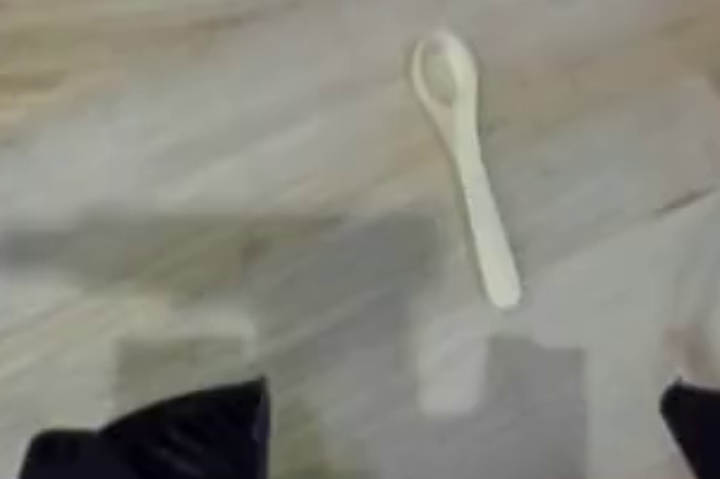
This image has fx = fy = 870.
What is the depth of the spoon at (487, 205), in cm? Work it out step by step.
Real size ≈ 11.2 cm
Edge pixels: (430, 34), (519, 300)
Apparent size = √((519 - 430)² + (300 - 34)²) = 280 px
Depth = focal length × real size / apparent size = 870 × 11.2 / 280 = 34.8 cm
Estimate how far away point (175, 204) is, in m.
0.342
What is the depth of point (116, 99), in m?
0.341
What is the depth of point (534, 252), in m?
0.353
